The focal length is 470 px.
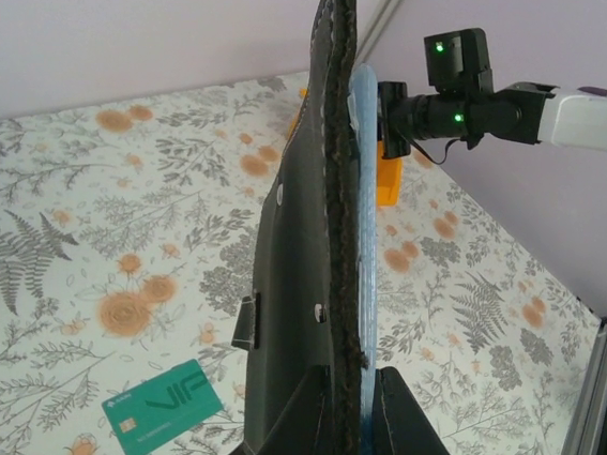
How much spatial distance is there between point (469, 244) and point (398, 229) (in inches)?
5.72

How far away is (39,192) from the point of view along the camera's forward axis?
0.484m

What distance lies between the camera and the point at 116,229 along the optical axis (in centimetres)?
49.3

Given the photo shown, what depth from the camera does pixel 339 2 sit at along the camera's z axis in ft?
0.224

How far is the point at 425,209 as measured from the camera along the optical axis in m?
0.761

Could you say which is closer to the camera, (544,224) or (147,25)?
(147,25)

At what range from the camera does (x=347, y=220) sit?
0.224 ft

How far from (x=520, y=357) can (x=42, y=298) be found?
58.7 centimetres

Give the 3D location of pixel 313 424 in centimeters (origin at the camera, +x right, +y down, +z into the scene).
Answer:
(0.2, 3.0, 7.0)

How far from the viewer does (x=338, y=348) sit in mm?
70

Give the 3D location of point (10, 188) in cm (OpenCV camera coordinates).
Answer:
(-28.4, -3.7, 47.3)

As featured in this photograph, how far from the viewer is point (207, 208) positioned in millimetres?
562

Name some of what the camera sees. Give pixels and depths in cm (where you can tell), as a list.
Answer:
- card holder (302, 237)
- teal-green card (163, 408): 40.3 cm

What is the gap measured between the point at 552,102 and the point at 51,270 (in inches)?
20.53

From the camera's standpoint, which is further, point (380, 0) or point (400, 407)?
point (380, 0)

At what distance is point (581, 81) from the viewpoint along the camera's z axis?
2.407 ft

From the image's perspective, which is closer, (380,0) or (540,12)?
(540,12)

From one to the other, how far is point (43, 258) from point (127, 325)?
0.100 meters
